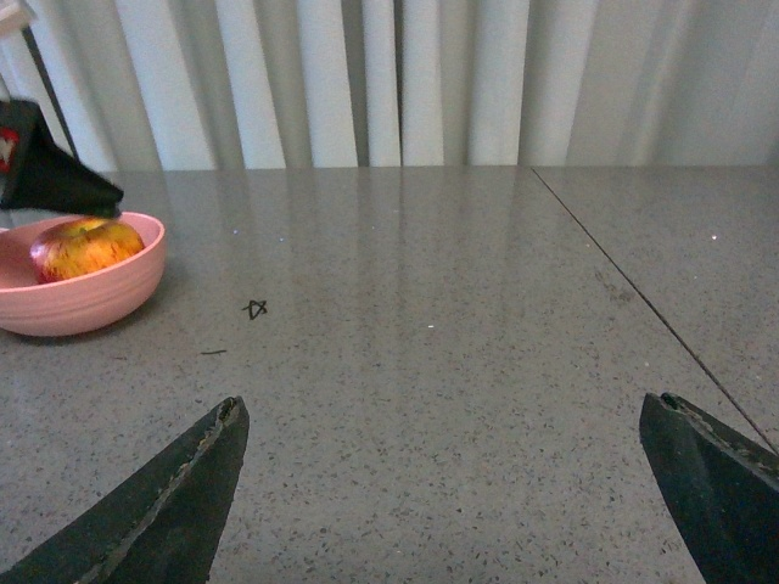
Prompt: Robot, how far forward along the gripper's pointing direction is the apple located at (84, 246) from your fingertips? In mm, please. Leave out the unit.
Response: 228

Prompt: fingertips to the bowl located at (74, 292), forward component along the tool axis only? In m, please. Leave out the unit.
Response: 0.183

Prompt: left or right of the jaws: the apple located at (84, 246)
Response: left

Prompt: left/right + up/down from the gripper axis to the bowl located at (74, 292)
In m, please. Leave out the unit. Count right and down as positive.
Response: [-0.204, 0.077]

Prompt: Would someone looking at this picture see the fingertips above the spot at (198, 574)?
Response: yes

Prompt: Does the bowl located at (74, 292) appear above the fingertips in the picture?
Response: yes

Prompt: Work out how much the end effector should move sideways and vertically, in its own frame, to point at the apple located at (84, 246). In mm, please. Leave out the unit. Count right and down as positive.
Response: [-220, 66]

